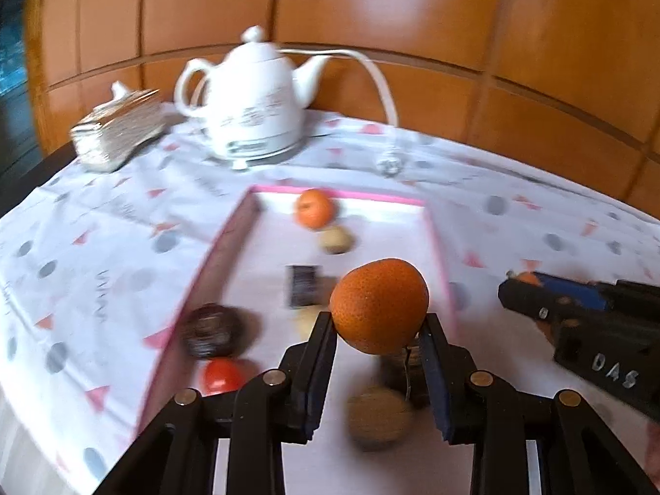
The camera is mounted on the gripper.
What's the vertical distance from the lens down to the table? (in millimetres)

195 mm

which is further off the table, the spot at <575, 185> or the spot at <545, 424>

the spot at <545, 424>

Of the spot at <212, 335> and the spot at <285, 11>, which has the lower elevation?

the spot at <212, 335>

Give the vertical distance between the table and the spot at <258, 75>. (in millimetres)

124 mm

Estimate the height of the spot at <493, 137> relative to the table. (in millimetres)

48 mm

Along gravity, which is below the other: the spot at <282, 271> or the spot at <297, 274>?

the spot at <282, 271>

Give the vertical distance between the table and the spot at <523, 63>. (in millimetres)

196 mm

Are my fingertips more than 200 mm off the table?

no

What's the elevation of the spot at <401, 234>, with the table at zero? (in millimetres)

0 mm

